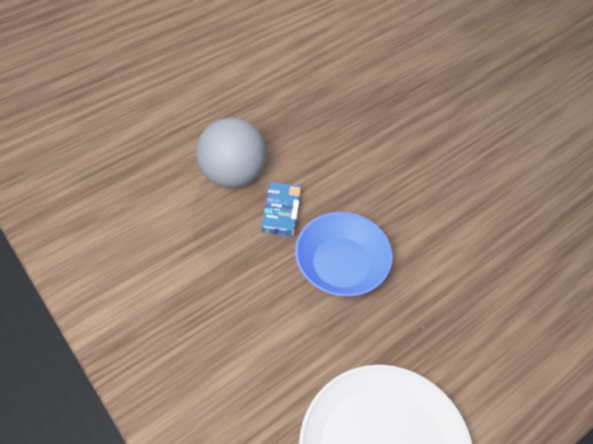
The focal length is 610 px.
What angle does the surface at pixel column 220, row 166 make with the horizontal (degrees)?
63
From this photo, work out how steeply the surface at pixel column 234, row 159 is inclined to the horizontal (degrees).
51
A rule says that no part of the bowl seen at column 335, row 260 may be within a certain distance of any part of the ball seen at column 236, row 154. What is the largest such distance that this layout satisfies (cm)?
6.9
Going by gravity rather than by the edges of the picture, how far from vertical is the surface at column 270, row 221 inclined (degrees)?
89
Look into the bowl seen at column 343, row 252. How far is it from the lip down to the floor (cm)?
1.8
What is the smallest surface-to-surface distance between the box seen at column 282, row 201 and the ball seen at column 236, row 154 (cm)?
1.3
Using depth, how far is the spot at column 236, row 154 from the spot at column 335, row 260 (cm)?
13.2
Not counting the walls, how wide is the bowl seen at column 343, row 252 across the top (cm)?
8.2
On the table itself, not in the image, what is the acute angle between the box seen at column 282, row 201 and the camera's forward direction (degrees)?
3
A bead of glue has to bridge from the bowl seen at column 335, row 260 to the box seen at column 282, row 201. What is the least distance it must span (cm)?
1.3
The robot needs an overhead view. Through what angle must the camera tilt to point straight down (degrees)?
34
